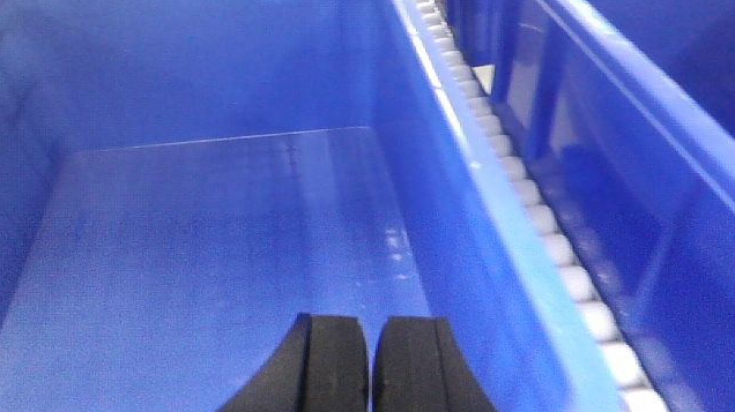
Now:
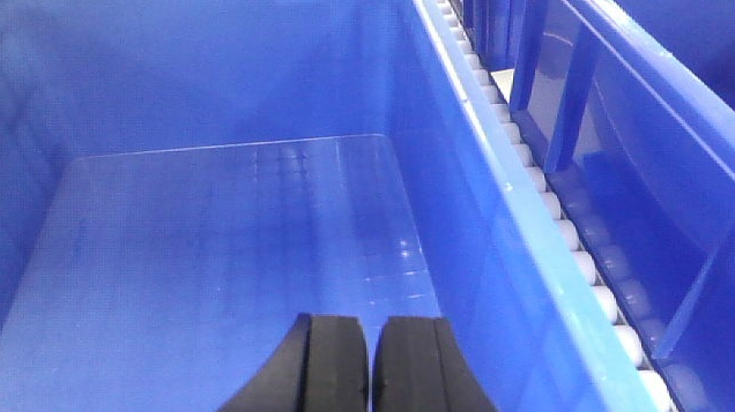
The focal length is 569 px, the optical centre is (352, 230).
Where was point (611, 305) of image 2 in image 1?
[584, 284]
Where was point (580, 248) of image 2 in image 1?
[557, 232]
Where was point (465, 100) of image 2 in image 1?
[440, 93]
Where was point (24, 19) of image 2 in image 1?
[24, 18]
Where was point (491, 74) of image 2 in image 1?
[473, 69]
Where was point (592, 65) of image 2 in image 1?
[562, 57]
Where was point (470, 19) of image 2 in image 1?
[453, 17]
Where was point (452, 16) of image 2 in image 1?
[435, 15]
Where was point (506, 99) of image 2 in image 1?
[488, 93]
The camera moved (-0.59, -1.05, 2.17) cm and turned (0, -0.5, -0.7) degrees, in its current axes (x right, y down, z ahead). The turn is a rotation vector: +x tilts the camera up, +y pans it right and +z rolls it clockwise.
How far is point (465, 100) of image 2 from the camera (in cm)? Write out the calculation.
Same point in image 1: (440, 93)
Lens distortion: small
With the camera's turn undone = (440, 93) rotated by (0, 0.5, 0.7) degrees = (447, 94)
Shift in x = 447 - 465 = -18 px
Pixels from centre = 447 - 352 = 95 px
Depth = (focal length × move right - pixels from centre × move ahead) / shift = (569 × (-0.59) - 95 × 2.17) / (-18) = (-335.71 - 206.15) / (-18) = -541.86 / (-18) = 30.1 cm
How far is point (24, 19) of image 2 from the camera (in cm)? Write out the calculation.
Same point in image 1: (24, 18)
Lens distortion: small
With the camera's turn undone = (24, 18) rotated by (0, 0.5, 0.7) degrees = (33, 15)
Shift in x = 33 - 24 = 9 px, too small to triangulate
Estimated depth ≈ 43.0 cm
